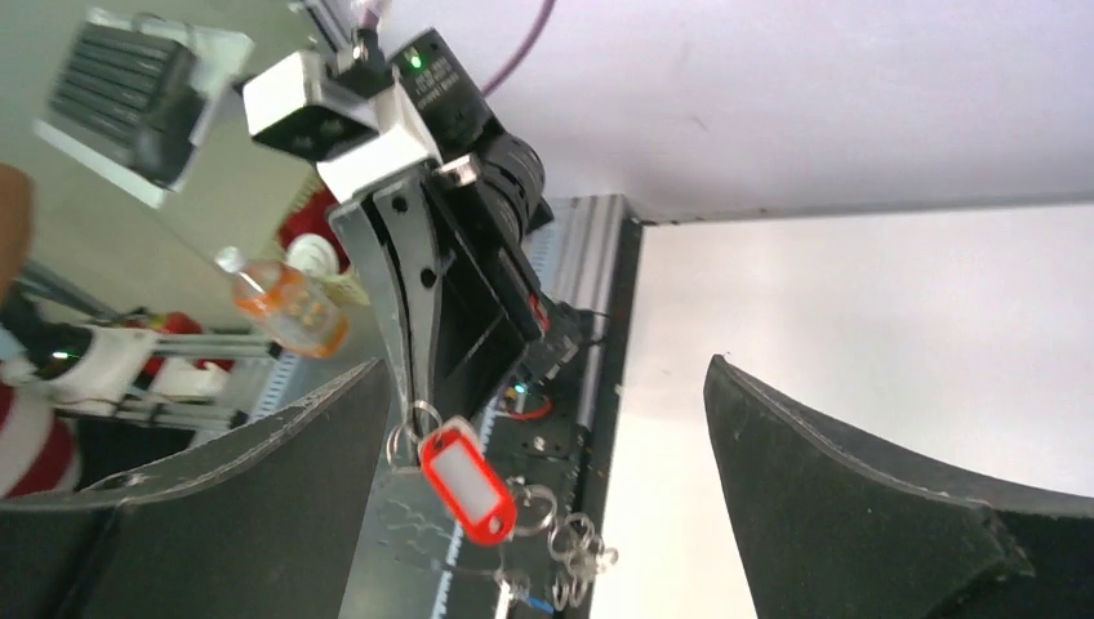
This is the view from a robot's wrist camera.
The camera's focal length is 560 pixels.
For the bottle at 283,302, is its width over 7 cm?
yes
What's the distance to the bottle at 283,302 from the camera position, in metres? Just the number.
0.723
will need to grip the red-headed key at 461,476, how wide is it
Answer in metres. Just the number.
0.022
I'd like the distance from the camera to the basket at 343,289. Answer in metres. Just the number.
0.819
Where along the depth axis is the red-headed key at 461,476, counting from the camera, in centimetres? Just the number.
21.9
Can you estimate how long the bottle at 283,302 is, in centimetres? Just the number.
19.7
